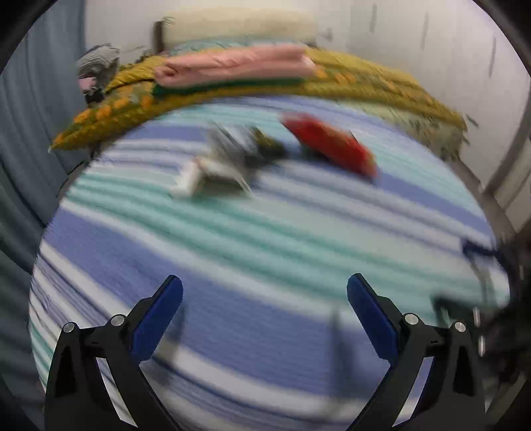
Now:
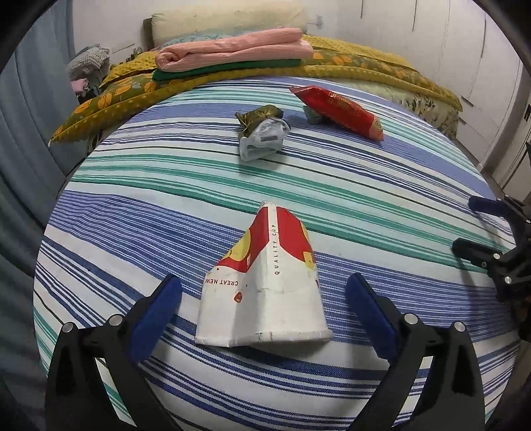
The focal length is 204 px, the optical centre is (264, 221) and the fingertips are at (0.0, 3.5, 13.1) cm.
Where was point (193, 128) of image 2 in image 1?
[184, 154]
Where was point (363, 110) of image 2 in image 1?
[358, 146]
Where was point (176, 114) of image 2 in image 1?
[169, 135]
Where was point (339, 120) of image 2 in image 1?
[331, 156]
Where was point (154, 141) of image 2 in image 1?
[144, 165]
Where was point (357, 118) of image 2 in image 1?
[351, 155]
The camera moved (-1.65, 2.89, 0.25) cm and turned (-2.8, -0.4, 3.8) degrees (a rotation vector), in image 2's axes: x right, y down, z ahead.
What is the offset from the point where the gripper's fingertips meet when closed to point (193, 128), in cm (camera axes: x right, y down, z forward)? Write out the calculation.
Same point in image 1: (184, 154)
Lens distortion: too large to triangulate
Depth ≈ 22.0 cm
Right of the camera ≈ -8.7 cm
Down from the camera ≈ -11.5 cm
From the fingertips = (right, down, depth) − fingertips = (-8.7, -11.5, 22.0) − (0.0, 3.5, 13.1) = (-8.7, -15.0, 8.9) cm
Would closing now pinch that exact spot? no
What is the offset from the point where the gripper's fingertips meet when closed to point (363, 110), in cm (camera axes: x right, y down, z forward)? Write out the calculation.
Same point in image 1: (358, 146)
Lens distortion: too large to triangulate
Depth ≈ 19.5 cm
Right of the camera ≈ 11.8 cm
Down from the camera ≈ -13.3 cm
From the fingertips = (right, down, depth) − fingertips = (11.8, -13.3, 19.5) − (0.0, 3.5, 13.1) = (11.8, -16.8, 6.4) cm
Would closing now pinch that exact spot? no
